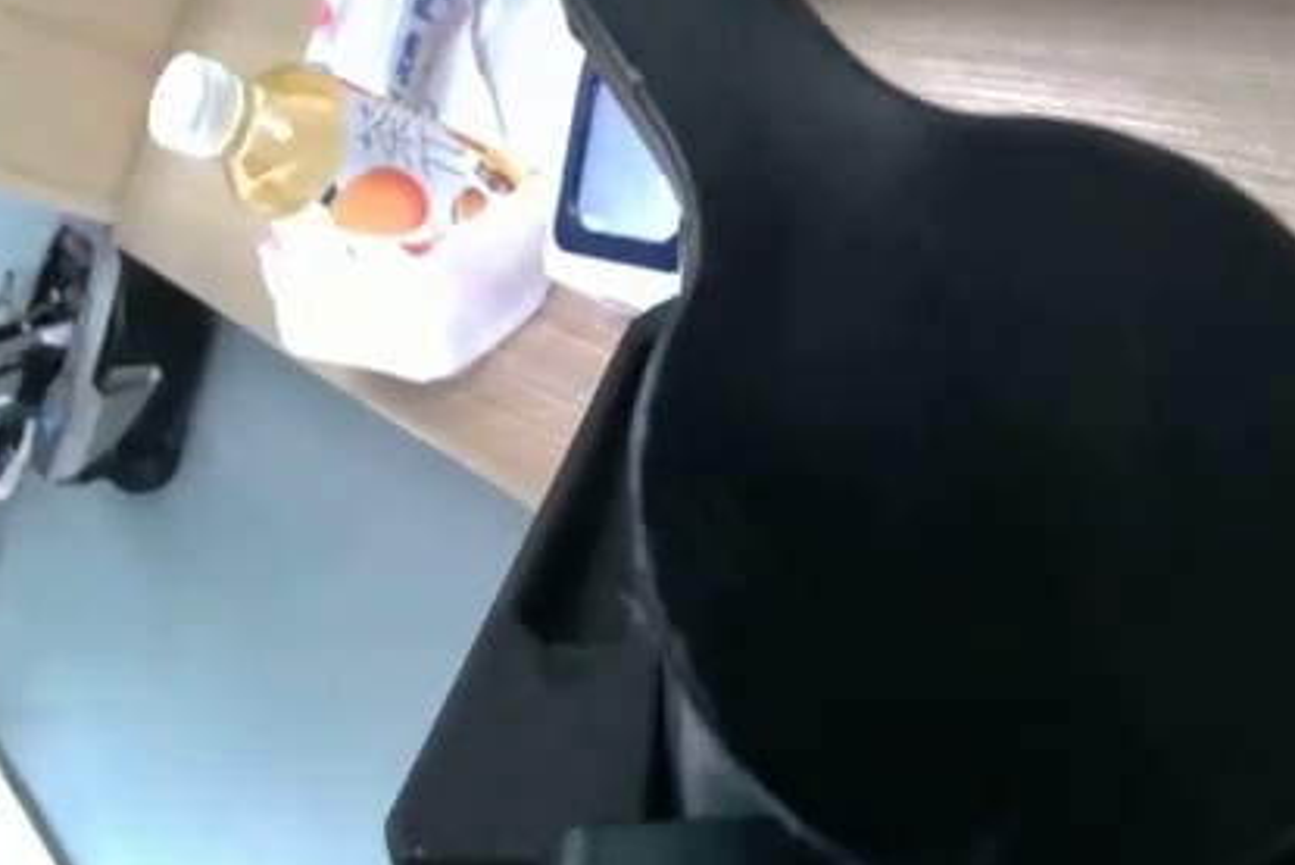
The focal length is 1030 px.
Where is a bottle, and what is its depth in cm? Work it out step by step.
Position in the image: (316, 142)
Opposite edges: (302, 211), (356, 89)
Size in the image = √((356 - 302)² + (211 - 89)²) = 133 px
Physical size ≈ 5.8 cm
Distance = focal length × physical size / size in the image = 1030 × 5.8 / 133 = 44.9 cm
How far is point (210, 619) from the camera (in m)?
1.947
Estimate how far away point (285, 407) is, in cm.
195.4
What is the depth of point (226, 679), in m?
1.874
